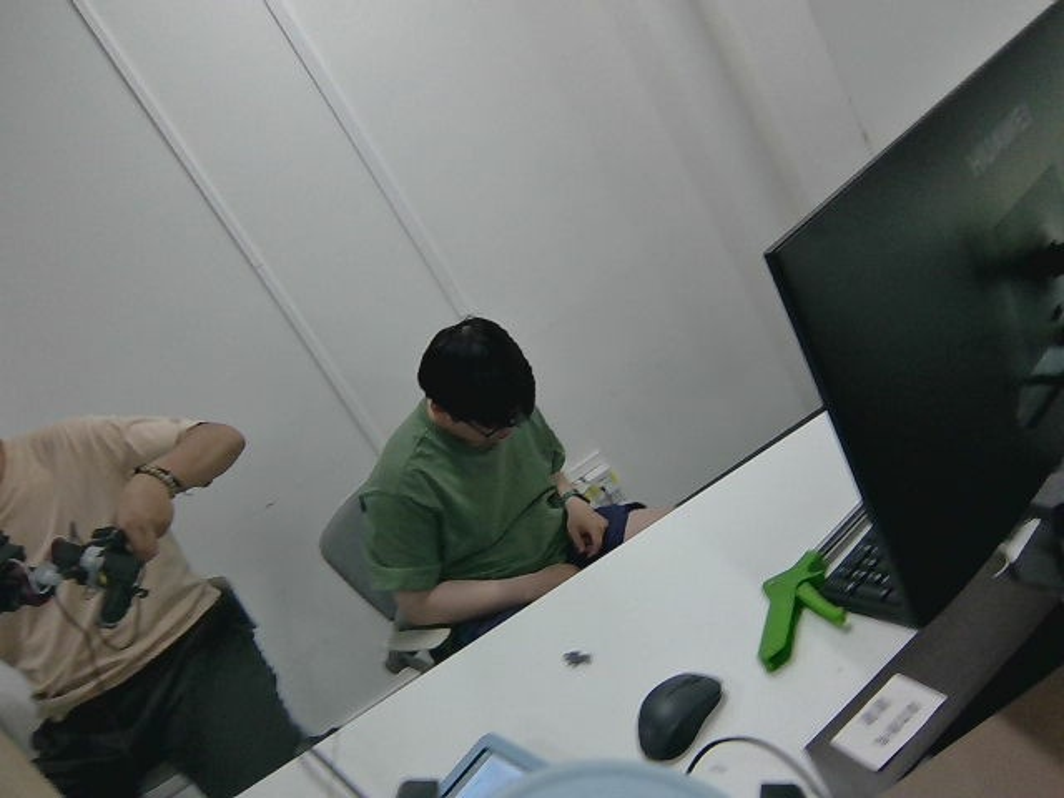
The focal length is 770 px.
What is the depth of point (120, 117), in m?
2.02
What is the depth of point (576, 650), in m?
1.01
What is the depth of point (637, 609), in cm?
102.5
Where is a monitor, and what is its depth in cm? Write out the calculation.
Position in the image: (918, 283)
Edges: (915, 123), (915, 624)
Size in pixels = 624 - 123 = 501 px
Physical size ≈ 36.6 cm
Depth = focal length * physical size / size in pixels = 770 * 36.6 / 501 = 56.3 cm
